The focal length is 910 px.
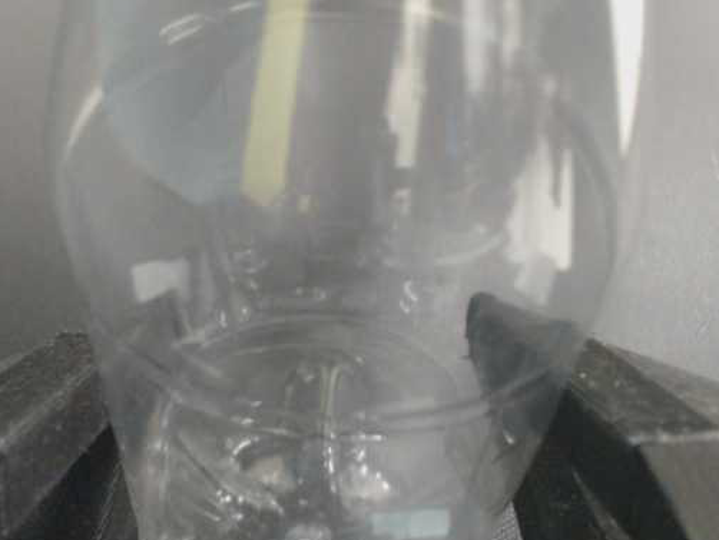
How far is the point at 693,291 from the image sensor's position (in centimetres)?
23.4

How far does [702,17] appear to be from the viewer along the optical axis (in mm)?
300

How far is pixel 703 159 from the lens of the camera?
262 mm

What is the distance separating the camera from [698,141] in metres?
0.267
